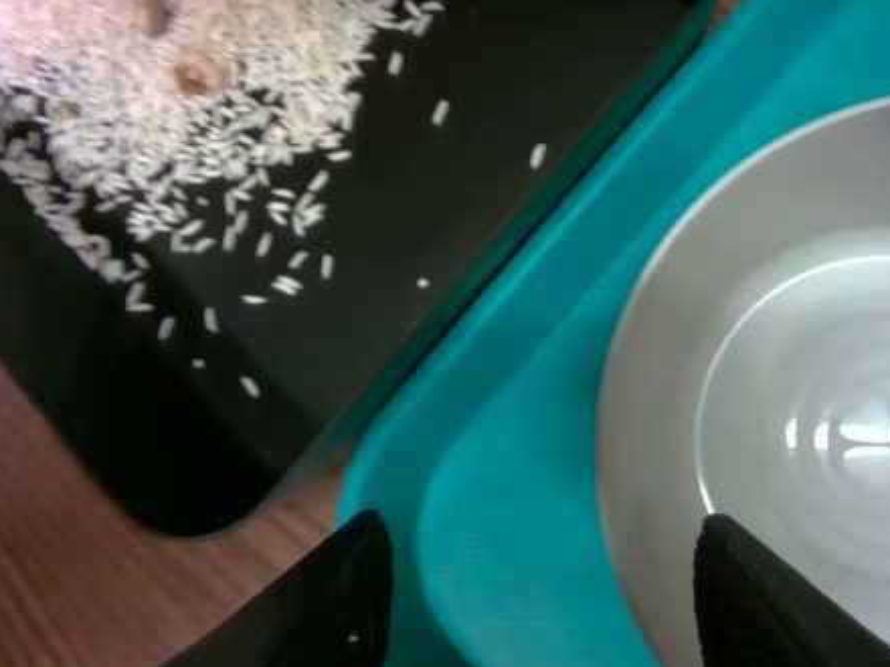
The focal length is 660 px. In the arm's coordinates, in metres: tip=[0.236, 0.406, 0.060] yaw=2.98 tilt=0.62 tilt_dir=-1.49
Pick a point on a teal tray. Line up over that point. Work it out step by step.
Teal tray: at (866, 23)
Spot straight below the gripper: (586, 502)
Gap right in the picture ≈ 0.071 m
Gap up in the picture ≈ 0.117 m
Picture right, in the arm's axes = (cos(yaw), sin(yaw)) = (cos(2.98), sin(2.98)) = (-0.987, 0.161)
Picture up, in the arm's axes = (-sin(yaw), cos(yaw)) = (-0.161, -0.987)
Move = gap right × picture right + gap up × picture up = 0.071 × (-0.987, 0.161) + 0.117 × (-0.161, -0.987) = (-0.089, -0.104) m
Goal = tip + move = (0.236, 0.406) + (-0.089, -0.104) = (0.147, 0.302) m
Distance to move = √((-0.089)² + (-0.104)²) = 0.137 m
Lined up to begin with (within 0.02 m)? 0.137 ≥ 0.02, so no
